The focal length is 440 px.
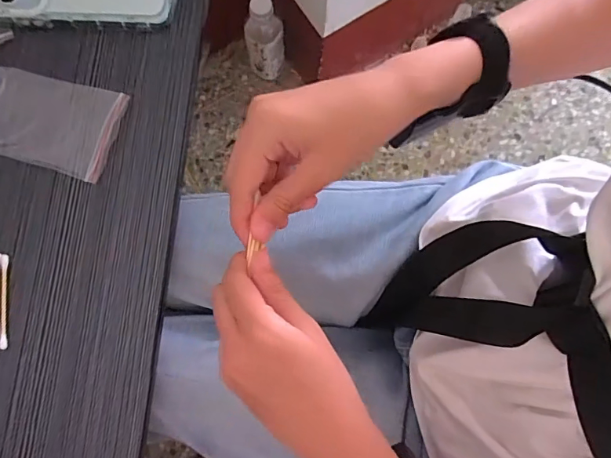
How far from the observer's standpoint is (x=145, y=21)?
37.6cm

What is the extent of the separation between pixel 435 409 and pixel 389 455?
0.365 feet

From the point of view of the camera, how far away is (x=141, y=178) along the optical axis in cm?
36.2

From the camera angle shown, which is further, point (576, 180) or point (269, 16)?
point (269, 16)

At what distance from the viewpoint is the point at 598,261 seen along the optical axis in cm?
28.3

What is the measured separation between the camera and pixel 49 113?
13.95 inches

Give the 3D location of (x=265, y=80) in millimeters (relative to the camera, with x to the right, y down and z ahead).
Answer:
(-82, -297, 905)

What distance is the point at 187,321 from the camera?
1.228 ft

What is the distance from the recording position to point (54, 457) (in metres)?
0.302

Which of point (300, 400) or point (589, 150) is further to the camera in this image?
point (589, 150)

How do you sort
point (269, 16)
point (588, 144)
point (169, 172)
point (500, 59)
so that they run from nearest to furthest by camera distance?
point (500, 59)
point (169, 172)
point (269, 16)
point (588, 144)

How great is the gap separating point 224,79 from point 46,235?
2.178ft

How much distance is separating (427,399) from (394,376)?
51mm

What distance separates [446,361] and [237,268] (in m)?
0.178

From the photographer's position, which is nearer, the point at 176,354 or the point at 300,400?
the point at 300,400

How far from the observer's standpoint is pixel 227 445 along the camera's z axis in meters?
0.352

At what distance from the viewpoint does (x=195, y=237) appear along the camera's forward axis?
1.203ft

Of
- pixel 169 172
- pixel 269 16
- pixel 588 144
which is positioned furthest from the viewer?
pixel 588 144

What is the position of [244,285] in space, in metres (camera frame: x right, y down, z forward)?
(-0.035, 0.032, 0.244)

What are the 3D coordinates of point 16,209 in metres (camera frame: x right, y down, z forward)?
(-0.225, -0.015, 0.338)

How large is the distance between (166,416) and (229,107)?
69.3 centimetres

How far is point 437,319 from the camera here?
333 millimetres

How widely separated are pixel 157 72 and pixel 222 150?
511 mm
